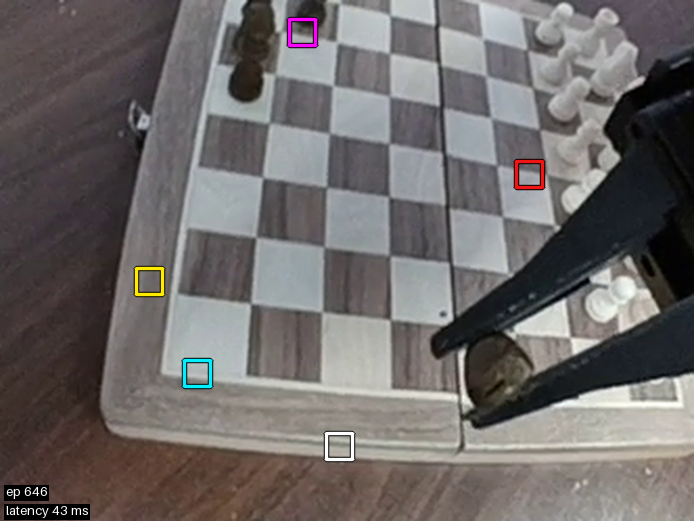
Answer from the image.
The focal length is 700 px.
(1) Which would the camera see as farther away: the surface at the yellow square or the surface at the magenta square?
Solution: the surface at the magenta square
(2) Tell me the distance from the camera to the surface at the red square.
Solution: 0.355m
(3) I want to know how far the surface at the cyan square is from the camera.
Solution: 0.267m
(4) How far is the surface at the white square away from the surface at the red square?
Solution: 0.171m
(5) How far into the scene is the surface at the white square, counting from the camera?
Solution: 0.284m
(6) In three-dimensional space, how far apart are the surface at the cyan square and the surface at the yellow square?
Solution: 0.042m
